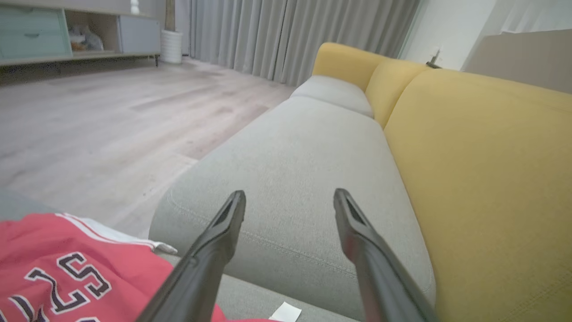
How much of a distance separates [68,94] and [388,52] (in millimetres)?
3281

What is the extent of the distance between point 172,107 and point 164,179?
0.887 m

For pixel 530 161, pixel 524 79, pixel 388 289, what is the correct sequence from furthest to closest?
pixel 524 79, pixel 530 161, pixel 388 289

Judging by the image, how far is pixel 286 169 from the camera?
0.517 m

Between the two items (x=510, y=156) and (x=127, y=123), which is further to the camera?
(x=127, y=123)

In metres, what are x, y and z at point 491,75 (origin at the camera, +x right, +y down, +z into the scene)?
(0.938, -0.472, 0.961)

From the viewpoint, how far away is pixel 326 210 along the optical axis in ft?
1.417

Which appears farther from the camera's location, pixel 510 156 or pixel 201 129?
pixel 201 129

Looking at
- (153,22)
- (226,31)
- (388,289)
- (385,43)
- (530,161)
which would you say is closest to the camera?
(388,289)

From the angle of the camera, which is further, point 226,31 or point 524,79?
point 226,31

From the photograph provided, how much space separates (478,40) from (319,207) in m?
1.426

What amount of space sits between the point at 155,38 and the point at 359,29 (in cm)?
239.2

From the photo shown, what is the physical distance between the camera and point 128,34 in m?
1.960

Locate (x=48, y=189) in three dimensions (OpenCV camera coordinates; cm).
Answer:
(-84.7, 4.0, 74.8)

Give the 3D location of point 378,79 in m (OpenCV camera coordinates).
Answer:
(0.743, -0.796, 1.755)

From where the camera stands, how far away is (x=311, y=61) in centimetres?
303.1

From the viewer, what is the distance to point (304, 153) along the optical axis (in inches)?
23.83

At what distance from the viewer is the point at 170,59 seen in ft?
8.710

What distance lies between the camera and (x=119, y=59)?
7.817 ft

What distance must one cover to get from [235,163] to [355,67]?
7.144 ft

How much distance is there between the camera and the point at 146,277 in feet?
0.750

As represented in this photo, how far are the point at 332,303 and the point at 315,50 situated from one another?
3.255 meters

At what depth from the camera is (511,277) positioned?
12.35 inches
